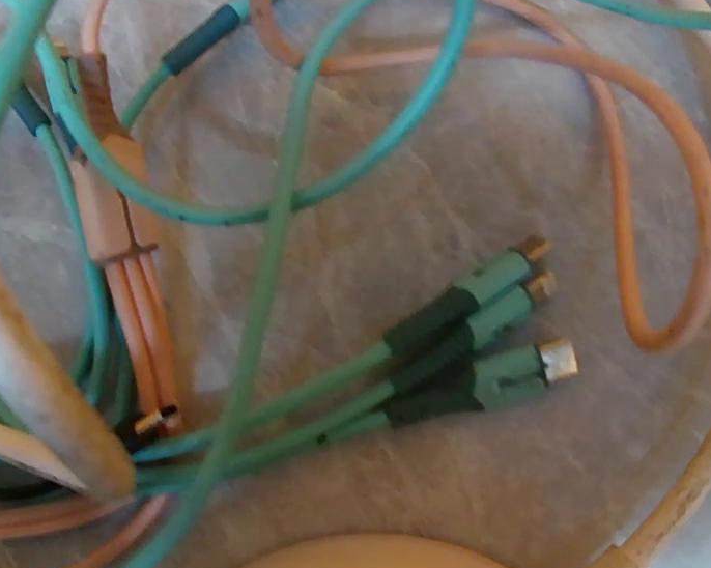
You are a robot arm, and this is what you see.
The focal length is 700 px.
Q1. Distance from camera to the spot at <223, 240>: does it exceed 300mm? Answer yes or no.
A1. No.

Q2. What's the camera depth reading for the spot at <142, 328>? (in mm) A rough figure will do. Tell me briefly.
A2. The distance between the lens and the spot at <142, 328> is 131mm.

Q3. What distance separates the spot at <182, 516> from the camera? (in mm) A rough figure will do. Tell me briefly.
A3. The camera sees the spot at <182, 516> at a depth of 138mm.

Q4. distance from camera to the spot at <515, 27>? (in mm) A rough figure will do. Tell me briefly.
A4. The spot at <515, 27> sits 147mm from the camera.

